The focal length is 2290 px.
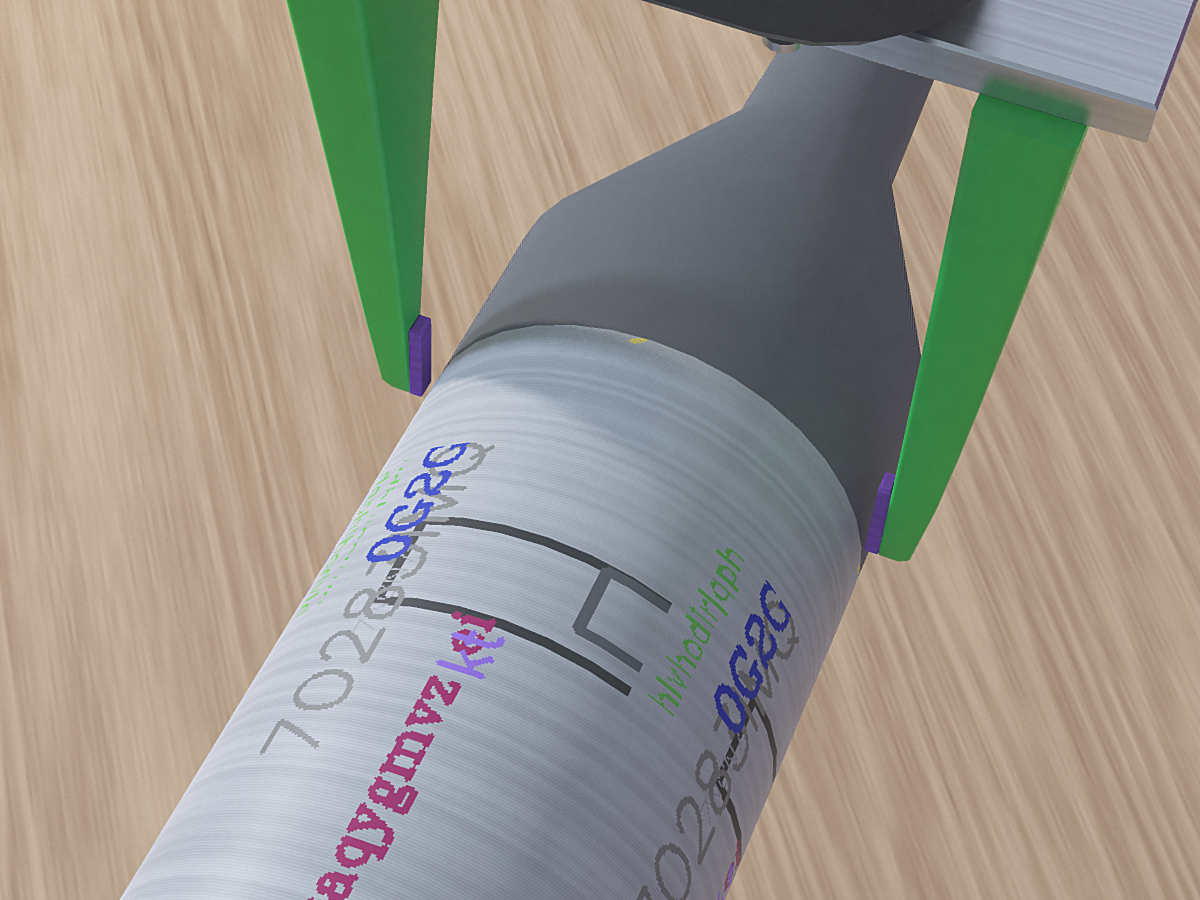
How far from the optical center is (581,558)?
0.320 metres

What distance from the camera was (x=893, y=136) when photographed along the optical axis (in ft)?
1.388

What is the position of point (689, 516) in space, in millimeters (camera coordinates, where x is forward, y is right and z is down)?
(329, 13, 10)

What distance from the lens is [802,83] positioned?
1.376ft

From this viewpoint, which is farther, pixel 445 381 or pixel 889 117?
pixel 889 117

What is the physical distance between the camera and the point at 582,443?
33.3 centimetres

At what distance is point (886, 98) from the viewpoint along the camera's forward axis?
423 mm

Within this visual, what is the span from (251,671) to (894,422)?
0.198 m

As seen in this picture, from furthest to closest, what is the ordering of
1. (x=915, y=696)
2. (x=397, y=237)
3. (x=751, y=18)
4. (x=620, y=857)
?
1. (x=915, y=696)
2. (x=397, y=237)
3. (x=620, y=857)
4. (x=751, y=18)

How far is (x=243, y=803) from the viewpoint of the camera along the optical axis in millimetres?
299

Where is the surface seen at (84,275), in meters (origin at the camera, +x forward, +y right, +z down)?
(0.578, -0.130, -0.044)

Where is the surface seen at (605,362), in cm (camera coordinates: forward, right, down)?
(34.3, 0.1, -1.3)

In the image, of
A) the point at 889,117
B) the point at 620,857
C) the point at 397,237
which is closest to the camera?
the point at 620,857

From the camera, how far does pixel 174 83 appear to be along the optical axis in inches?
24.33

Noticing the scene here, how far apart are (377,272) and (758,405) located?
62mm

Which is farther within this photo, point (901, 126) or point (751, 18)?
point (901, 126)

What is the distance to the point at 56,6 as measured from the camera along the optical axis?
0.633 meters

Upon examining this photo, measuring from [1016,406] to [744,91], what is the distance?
12.3 cm

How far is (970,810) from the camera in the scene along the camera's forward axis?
1.639ft

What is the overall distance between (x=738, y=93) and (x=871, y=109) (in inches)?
8.14

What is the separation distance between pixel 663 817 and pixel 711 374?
0.233 feet

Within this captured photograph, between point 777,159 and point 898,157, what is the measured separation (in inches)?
1.93

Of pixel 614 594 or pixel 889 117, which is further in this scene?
pixel 889 117
